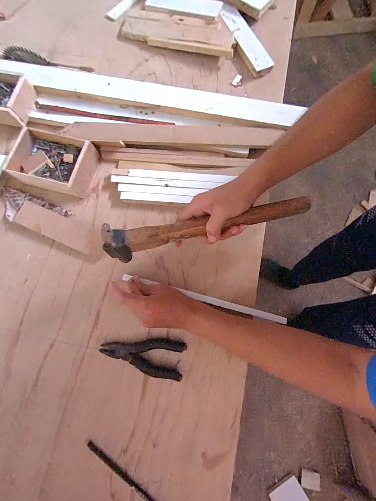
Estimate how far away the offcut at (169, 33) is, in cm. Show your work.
Edges: (120, 26), (234, 40)
True size across the line of sight ≈ 27.8 cm
Size in pixels = √((234 - 120)² + (40 - 26)²) = 115 px
Focal length ≈ 210 px
Depth = focal length · true size / size in pixels = 210 · 27.8 / 115 = 50.8 cm
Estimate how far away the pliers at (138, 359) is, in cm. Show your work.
Edges: (99, 351), (187, 347)
True size across the line of sight ≈ 15.2 cm
Size in pixels = √((187 - 99)² + (351 - 347)²) = 88 px
Depth = focal length · true size / size in pixels = 210 · 15.2 / 88 = 36.3 cm
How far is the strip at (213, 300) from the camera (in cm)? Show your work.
Edges: (122, 278), (286, 322)
True size across the line of sight ≈ 30.2 cm
Size in pixels = √((286 - 122)² + (322 - 278)²) = 170 px
Depth = focal length · true size / size in pixels = 210 · 30.2 / 170 = 37.3 cm
